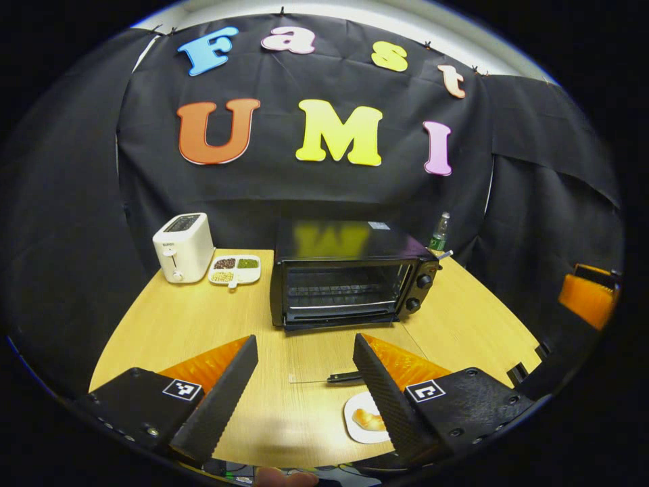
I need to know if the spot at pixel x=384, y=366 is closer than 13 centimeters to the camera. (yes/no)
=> Yes.
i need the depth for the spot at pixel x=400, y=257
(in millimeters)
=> The depth is 375 millimeters.
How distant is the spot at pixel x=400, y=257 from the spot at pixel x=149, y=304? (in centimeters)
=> Close to 57.7 centimeters.
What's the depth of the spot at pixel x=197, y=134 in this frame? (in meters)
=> Roughly 0.571 meters.
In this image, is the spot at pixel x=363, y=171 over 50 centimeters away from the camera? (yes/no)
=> Yes.
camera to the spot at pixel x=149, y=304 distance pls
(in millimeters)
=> The camera is 376 millimeters from the spot at pixel x=149, y=304.
